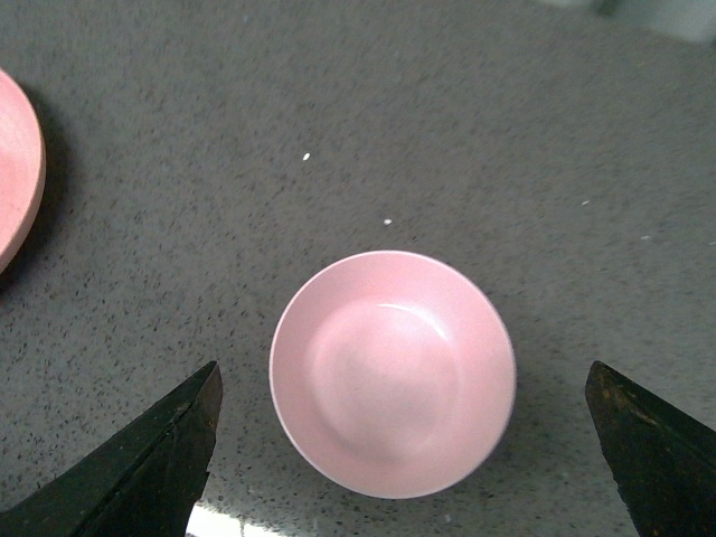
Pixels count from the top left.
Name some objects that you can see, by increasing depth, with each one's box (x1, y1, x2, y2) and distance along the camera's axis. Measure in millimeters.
pink bowl: [270, 251, 516, 499], 260 mm
pink bowl: [0, 70, 45, 272], 297 mm

